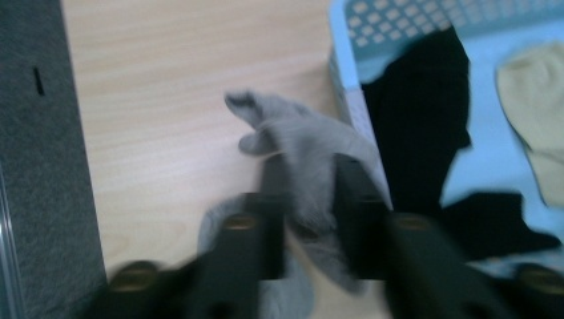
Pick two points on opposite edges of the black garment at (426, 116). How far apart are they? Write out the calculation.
Real size ≈ 12.1 cm
Edges: (408, 47), (443, 181)
Size in pixels = √((443 - 408)² + (181 - 47)²) = 138 px
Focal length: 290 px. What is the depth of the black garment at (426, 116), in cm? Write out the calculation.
Distance = focal length · real size / size in pixels = 290 · 12.1 / 138 = 25.4 cm
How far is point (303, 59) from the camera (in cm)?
26.5
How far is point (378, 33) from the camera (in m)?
0.237
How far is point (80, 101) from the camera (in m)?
0.252
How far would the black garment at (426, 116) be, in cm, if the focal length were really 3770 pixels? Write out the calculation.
Distance = focal length · real size / size in pixels = 3770 · 12.1 / 138 = 330.6 cm
